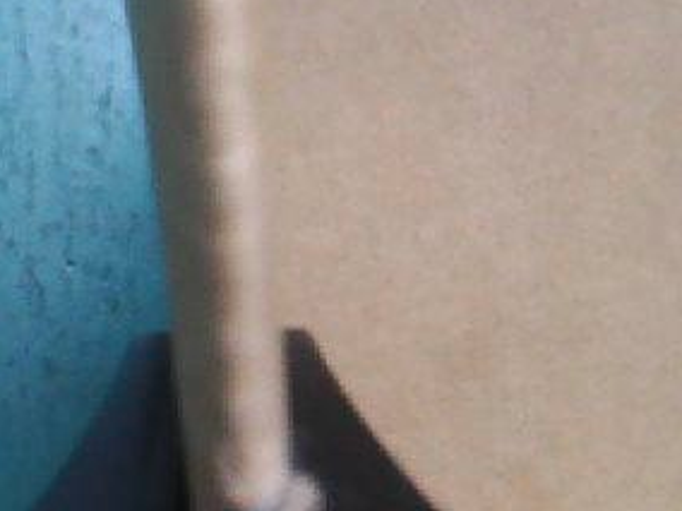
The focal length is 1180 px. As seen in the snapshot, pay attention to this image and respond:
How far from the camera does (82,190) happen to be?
0.310m

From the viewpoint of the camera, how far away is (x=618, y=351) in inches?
7.51

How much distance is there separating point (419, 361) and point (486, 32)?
0.168ft

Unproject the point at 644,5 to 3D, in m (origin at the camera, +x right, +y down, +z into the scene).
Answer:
(0.043, -0.036, 0.173)

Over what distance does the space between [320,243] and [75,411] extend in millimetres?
149

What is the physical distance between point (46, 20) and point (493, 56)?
17.6 cm

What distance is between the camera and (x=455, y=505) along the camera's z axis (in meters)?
0.195

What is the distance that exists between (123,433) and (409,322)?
0.299ft

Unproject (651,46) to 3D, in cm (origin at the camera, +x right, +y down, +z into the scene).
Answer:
(4.5, -3.0, 17.5)

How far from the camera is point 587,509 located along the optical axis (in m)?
0.199

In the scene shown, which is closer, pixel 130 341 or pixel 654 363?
pixel 654 363

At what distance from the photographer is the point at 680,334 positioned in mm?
191

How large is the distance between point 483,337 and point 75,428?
151mm

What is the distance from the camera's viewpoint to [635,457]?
0.198 meters

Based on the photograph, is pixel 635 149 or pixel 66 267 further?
pixel 66 267

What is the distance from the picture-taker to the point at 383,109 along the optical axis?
173mm

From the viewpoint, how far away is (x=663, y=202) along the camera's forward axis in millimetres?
184

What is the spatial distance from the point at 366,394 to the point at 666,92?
6.3 centimetres

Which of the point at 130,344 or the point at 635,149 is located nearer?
the point at 635,149

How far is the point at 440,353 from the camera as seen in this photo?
7.34 inches

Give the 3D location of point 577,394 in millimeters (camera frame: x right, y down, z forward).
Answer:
(36, 21, 192)
